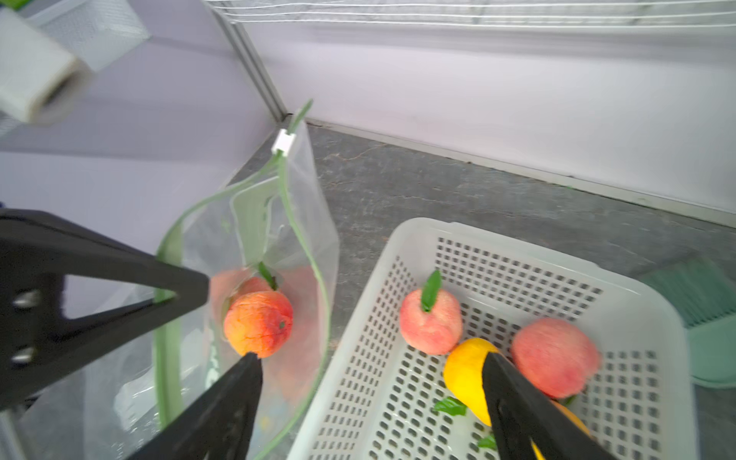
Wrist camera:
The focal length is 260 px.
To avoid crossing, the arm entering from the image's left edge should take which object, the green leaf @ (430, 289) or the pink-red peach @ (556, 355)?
the green leaf
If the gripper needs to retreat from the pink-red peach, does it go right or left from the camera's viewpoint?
left
